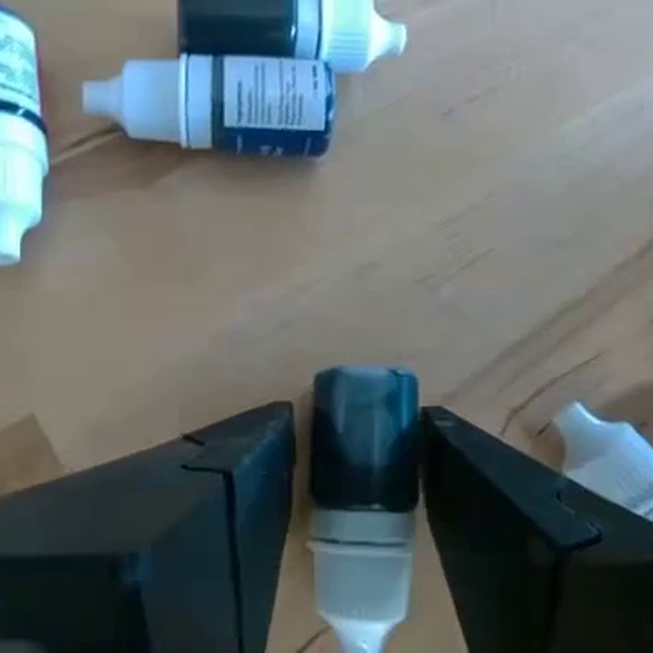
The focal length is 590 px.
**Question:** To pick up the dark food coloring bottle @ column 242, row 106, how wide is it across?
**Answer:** I'd say 16 mm.

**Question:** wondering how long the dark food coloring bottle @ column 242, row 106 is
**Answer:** About 48 mm.

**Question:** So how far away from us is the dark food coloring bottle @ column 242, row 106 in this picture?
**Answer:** It's 110 mm away.

